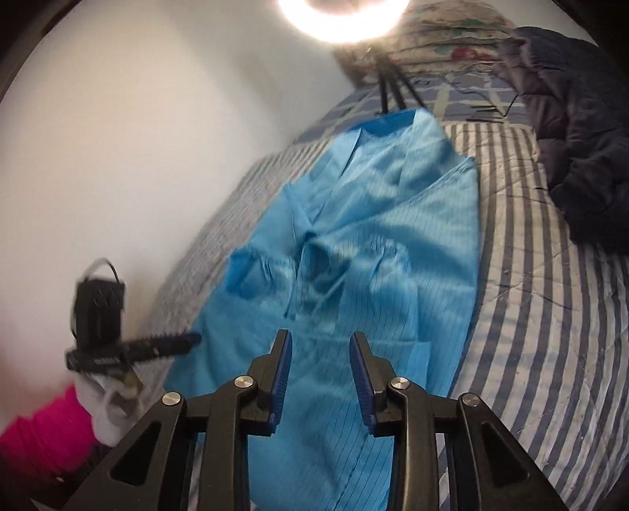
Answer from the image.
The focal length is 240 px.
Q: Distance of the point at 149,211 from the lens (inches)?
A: Maybe 18.1 inches.
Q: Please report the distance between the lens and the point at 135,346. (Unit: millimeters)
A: The camera is 214 millimeters from the point at 135,346.
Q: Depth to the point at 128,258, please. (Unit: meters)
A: It's roughly 0.443 meters from the lens.
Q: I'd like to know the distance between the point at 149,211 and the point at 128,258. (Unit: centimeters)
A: approx 12.3 centimeters
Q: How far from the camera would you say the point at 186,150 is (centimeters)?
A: About 48.5 centimeters from the camera.
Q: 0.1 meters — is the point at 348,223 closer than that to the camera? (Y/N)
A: N
